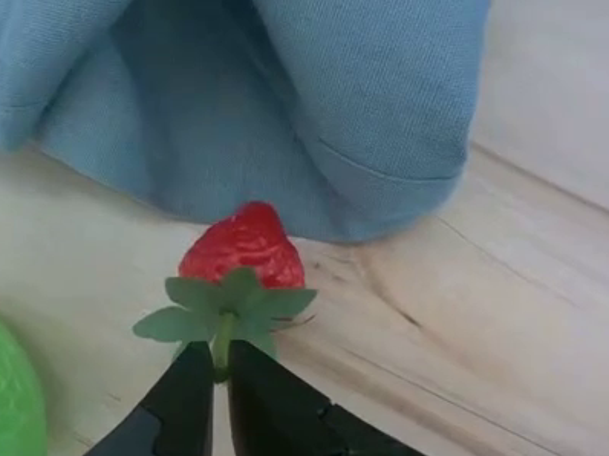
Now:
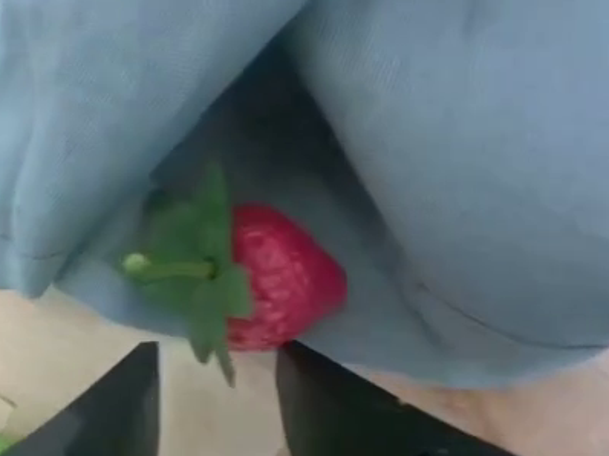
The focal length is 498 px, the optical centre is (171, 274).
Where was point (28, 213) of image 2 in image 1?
[8, 69]
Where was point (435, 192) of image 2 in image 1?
[329, 50]
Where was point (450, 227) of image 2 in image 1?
[340, 80]
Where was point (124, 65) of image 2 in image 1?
out of view
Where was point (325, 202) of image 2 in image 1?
[253, 95]
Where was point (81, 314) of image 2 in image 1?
[43, 193]
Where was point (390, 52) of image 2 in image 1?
out of view
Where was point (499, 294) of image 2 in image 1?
[375, 138]
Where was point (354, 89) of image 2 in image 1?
out of view
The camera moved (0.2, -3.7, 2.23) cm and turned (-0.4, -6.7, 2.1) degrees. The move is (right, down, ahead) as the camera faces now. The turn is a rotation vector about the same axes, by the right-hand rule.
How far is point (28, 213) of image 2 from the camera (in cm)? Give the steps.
Same point in image 1: (8, 69)
Lens distortion: small
Corrected for the turn = (8, 69) rotated by (0.4, 6.7, -2.1) degrees = (63, 76)
Parallax in y = 76 − 213 = -137 px
Pixels from centre = 76 − 274 = -198 px
Depth = (focal length × move down − pixels from centre × move ahead) / parallax = (498 × (-3.7) − (-198) × 2.23) / (-137) = (-1842.6 − (-441.54)) / (-137) = -1401.06 / (-137) = 10.2 cm
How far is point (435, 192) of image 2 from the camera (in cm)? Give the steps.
Same point in image 1: (329, 50)
Lens distortion: small
Corrected for the turn = (329, 50) rotated by (0.4, 6.7, -2.1) degrees = (388, 29)
Parallax in y = 29 − 192 = -163 px
Pixels from centre = 29 − 274 = -245 px
Depth = (focal length × move down − pixels from centre × move ahead) / parallax = (498 × (-3.7) − (-245) × 2.23) / (-163) = (-1842.6 − (-546.35)) / (-163) = -1296.25 / (-163) = 8.0 cm
